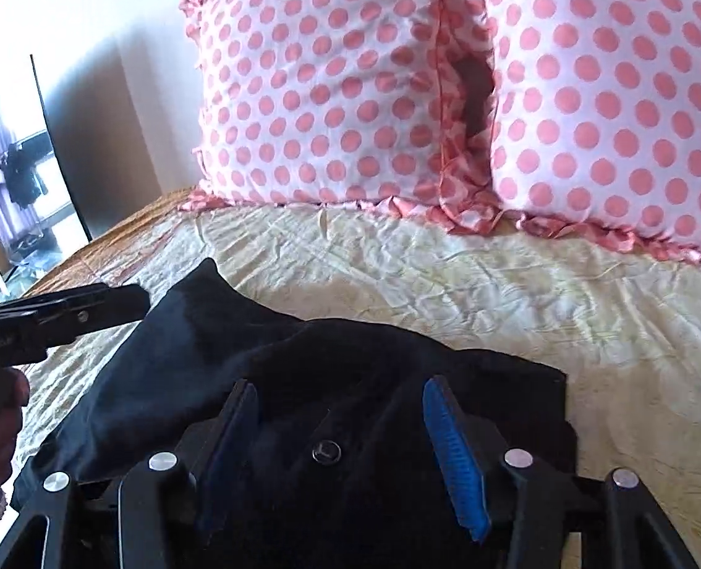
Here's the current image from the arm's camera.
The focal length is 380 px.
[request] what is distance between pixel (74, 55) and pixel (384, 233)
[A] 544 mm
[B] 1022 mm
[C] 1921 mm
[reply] B
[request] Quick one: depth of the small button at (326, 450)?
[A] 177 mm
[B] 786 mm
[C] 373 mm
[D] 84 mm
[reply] A
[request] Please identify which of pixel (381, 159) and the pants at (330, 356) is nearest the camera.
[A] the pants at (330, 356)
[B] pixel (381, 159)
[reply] A
